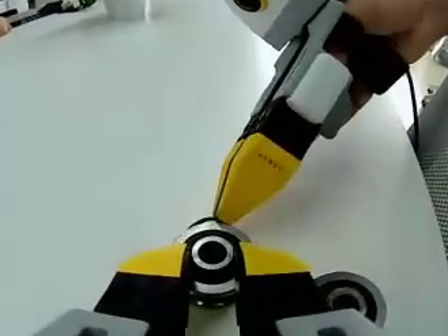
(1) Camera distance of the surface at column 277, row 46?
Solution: 0.192 metres
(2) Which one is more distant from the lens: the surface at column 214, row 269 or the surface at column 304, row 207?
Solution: The surface at column 304, row 207
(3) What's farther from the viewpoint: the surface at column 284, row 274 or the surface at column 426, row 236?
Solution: The surface at column 426, row 236
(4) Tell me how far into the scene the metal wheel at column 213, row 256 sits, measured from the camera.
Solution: 0.135 metres
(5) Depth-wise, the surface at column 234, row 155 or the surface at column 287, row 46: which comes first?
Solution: The surface at column 234, row 155
